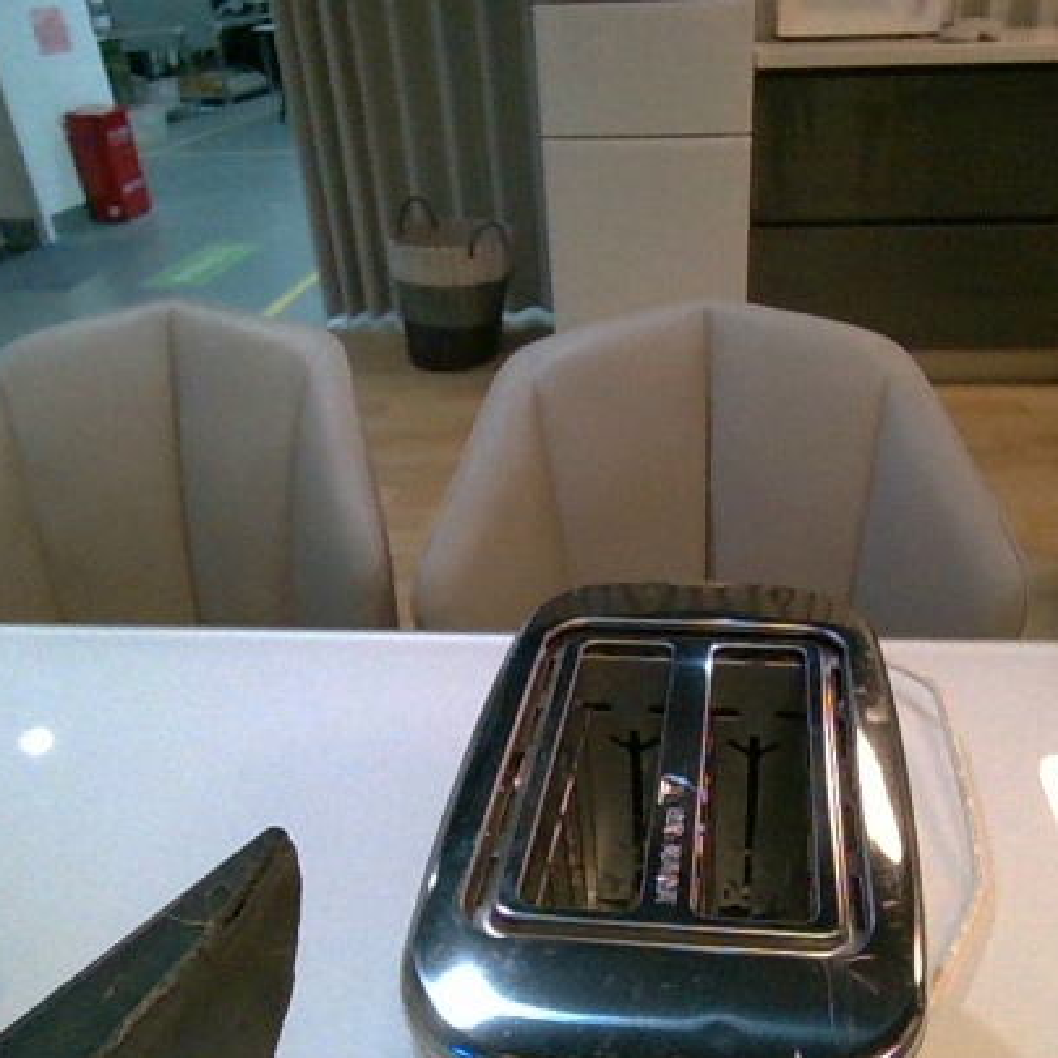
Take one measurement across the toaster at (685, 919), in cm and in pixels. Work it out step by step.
True span ≈ 15.1 cm
Opposite edges: (414, 919), (920, 919)
Span in pixels = 920 − 414 = 506 px
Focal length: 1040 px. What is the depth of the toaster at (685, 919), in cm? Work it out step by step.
Depth = focal length × true span ÷ span in pixels = 1040 × 15.1 ÷ 506 = 31.0 cm
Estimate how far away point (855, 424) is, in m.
0.89
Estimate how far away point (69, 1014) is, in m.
0.07
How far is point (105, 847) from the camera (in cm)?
60.7
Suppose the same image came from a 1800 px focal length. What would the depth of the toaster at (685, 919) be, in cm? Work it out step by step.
Depth = focal length × true span ÷ span in pixels = 1800 × 15.1 ÷ 506 = 53.7 cm
